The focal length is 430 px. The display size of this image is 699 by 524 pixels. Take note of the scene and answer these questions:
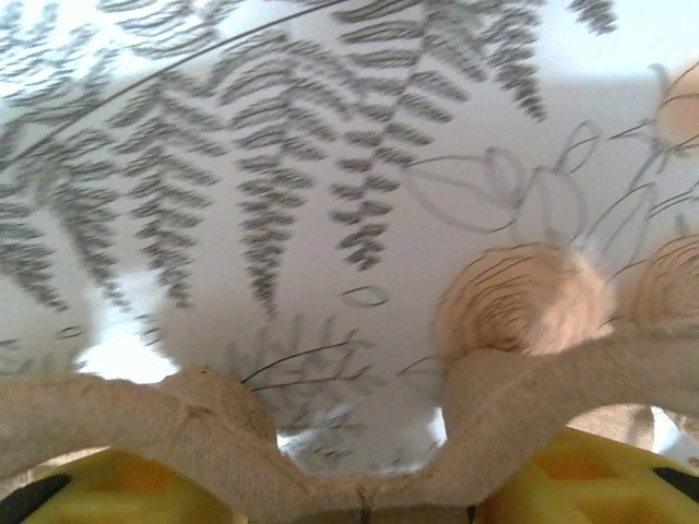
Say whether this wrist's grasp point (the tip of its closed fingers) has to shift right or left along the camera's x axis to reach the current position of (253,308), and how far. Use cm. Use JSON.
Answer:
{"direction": "left", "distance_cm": 2.2}

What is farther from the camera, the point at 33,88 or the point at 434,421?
the point at 434,421

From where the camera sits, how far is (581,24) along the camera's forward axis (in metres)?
0.079

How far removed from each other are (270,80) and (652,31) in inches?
2.86

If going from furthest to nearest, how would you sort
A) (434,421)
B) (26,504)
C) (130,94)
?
(434,421)
(130,94)
(26,504)

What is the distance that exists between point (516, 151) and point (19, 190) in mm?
96

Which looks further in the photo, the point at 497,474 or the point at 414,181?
the point at 414,181

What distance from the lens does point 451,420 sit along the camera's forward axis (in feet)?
0.303

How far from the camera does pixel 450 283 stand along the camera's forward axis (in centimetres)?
9.2

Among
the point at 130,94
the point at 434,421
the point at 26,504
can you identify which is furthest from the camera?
the point at 434,421

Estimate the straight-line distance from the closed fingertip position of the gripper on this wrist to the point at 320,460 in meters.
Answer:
0.018

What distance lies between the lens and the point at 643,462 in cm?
6.4

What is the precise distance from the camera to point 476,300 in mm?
94

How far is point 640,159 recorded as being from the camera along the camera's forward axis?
8.7 cm

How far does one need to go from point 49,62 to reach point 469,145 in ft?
0.256

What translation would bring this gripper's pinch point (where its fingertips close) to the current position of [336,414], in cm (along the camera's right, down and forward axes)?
(-0.5, 0.0, 0.6)

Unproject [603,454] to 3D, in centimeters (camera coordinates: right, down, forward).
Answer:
(3.9, 3.0, 6.6)

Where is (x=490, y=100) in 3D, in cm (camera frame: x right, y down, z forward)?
(2.7, -3.1, 8.2)

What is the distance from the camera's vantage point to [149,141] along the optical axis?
0.079 meters

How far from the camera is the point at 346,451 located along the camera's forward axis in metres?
0.103

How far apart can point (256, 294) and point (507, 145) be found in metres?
0.059

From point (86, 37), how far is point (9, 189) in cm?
3.2

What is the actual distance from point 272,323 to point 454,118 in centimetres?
5.6

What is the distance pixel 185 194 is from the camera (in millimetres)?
83

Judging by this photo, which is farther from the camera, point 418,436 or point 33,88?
point 418,436

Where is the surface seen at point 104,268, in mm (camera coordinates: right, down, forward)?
(-50, 1, 86)
